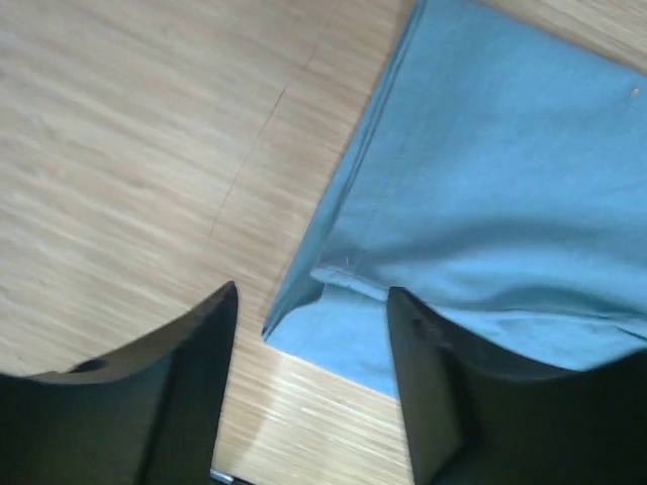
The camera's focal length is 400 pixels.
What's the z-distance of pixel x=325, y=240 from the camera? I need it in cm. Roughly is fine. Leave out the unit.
24

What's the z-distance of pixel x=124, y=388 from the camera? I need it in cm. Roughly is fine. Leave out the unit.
6

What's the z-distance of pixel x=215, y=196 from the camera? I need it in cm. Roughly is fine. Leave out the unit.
24

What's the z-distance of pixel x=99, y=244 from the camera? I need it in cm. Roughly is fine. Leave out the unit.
26

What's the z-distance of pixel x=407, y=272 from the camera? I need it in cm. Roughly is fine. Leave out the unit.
24

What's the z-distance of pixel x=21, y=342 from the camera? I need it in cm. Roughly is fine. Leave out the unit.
32

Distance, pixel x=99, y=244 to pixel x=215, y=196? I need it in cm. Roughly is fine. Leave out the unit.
9

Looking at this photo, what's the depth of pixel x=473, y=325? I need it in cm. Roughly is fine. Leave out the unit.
25

